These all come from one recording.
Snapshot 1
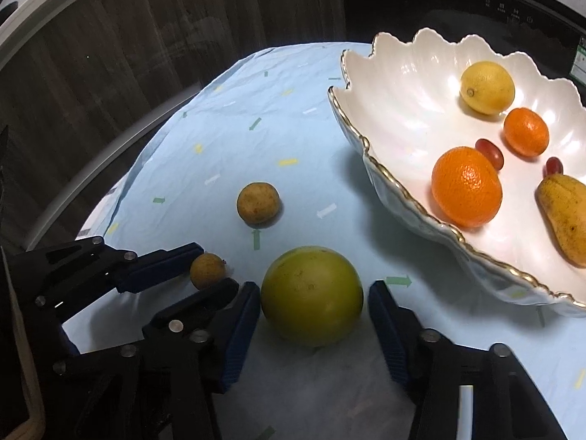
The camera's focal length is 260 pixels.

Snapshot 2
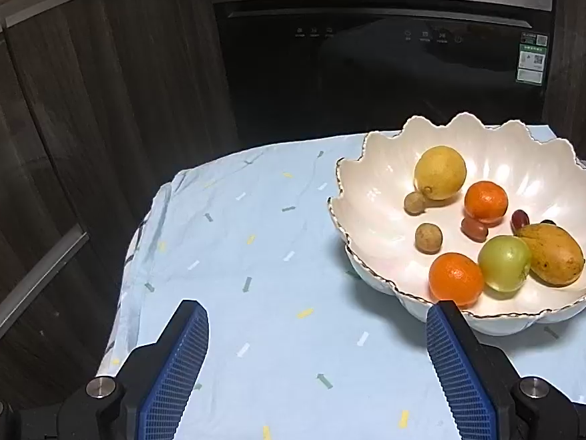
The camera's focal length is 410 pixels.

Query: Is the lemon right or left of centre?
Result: Right
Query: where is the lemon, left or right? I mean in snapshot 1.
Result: Right
